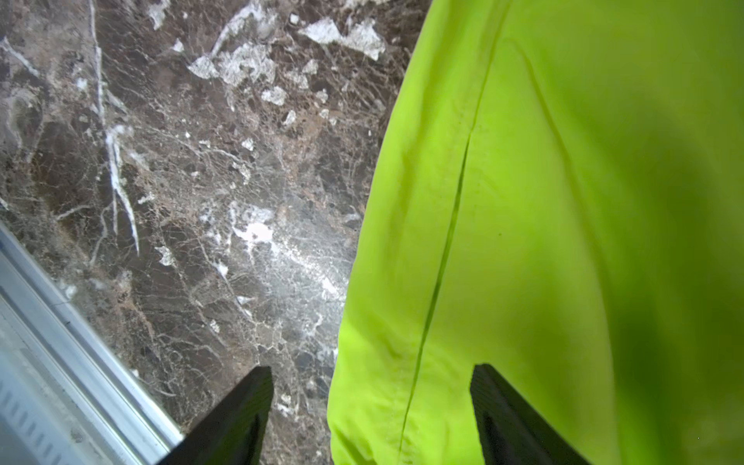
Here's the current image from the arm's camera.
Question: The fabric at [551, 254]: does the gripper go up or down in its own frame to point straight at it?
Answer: up

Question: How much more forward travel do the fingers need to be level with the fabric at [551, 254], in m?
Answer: 0.042

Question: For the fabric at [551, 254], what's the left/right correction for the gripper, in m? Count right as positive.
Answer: +0.084

